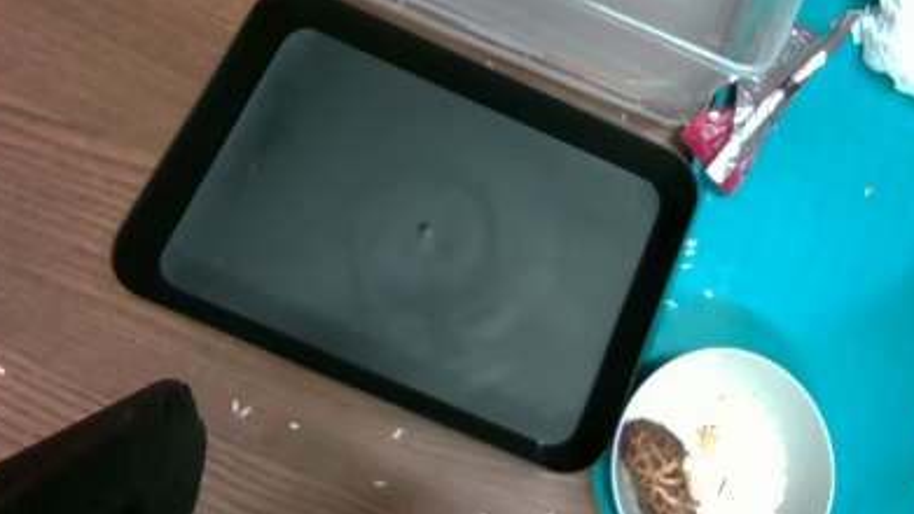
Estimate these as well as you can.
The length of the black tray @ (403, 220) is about twenty-eight centimetres.
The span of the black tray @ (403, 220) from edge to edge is nineteen centimetres.
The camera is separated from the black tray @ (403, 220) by forty-three centimetres.
